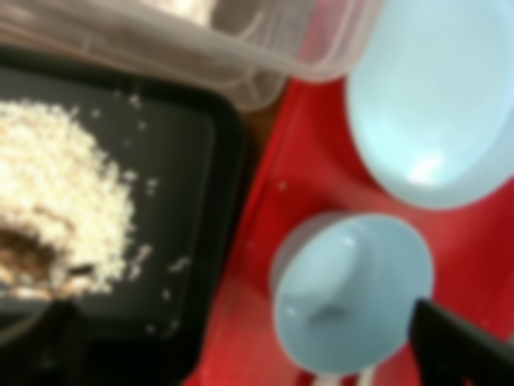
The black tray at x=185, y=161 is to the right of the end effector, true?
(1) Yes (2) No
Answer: (2) No
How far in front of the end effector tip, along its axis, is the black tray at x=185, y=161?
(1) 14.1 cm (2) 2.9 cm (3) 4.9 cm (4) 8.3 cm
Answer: (1) 14.1 cm
